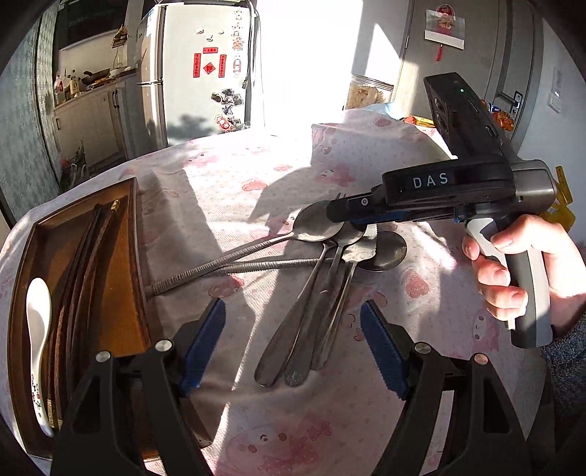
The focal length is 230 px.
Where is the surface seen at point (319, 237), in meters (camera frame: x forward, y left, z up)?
(0.205, -0.026, 0.005)

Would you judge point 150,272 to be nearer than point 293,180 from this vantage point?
Yes

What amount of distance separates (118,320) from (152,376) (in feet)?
0.334

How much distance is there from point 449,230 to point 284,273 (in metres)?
0.230

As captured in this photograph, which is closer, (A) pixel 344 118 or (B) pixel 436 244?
(B) pixel 436 244

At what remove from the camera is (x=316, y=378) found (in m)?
0.124

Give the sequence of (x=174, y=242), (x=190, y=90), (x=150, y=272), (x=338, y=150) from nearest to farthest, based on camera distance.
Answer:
(x=150, y=272), (x=174, y=242), (x=338, y=150), (x=190, y=90)

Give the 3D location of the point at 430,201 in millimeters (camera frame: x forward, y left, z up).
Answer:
(112, -81, 24)

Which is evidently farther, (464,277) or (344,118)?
(344,118)

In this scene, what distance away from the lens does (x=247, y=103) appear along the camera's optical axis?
32.07 inches

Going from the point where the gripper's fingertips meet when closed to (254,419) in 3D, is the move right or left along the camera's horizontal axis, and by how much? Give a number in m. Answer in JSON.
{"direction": "left", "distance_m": 0.021}

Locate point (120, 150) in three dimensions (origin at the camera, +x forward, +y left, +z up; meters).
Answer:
(1.425, 1.487, 0.806)

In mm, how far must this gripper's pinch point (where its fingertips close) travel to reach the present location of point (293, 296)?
37

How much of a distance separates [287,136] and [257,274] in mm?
307

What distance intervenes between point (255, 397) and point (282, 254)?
0.119 metres

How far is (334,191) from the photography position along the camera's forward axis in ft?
0.906

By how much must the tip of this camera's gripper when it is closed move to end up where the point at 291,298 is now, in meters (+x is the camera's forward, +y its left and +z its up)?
(0.034, -0.001, -0.007)

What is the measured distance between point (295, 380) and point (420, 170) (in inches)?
5.60

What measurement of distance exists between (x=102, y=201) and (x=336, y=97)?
0.976 m

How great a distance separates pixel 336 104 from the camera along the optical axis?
859 millimetres

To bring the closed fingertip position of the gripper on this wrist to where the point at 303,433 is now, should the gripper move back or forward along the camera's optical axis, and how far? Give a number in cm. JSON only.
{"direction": "back", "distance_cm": 3.4}

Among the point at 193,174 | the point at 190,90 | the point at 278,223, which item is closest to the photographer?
the point at 278,223

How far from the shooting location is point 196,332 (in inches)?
3.24

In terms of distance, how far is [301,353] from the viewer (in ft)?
0.440

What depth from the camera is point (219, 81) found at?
0.659 m

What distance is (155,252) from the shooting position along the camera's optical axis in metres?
0.177

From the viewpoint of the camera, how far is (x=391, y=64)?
0.894 meters
